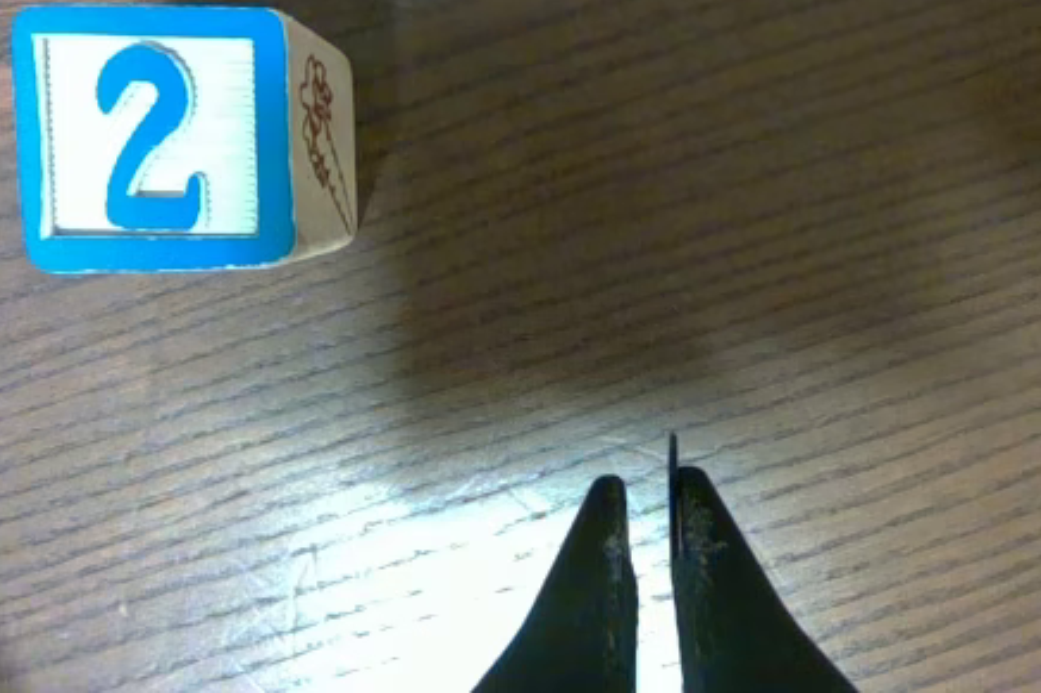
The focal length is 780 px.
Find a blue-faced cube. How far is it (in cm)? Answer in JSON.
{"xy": [182, 98], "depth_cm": 8.7}
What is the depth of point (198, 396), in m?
0.118
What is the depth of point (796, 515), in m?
0.130
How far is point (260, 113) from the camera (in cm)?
8.8
